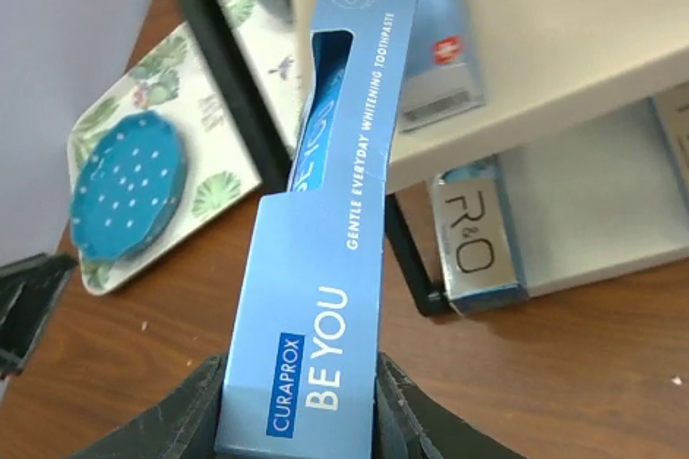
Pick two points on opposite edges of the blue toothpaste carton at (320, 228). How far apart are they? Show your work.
True size ≈ 3.0 cm
Opposite edges: (255, 222), (383, 235)
Size in the image = sqrt((383 - 255)^2 + (235 - 222)^2) = 129 px
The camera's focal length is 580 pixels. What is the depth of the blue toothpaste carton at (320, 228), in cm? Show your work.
Distance from the camera = focal length * true size / size in the image = 580 * 3.0 / 129 = 13.5 cm
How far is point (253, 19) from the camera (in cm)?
68.9
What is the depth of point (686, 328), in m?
0.373
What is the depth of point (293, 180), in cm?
15.2
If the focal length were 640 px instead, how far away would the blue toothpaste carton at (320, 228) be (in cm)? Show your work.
Distance from the camera = focal length * true size / size in the image = 640 * 3.0 / 129 = 14.9 cm
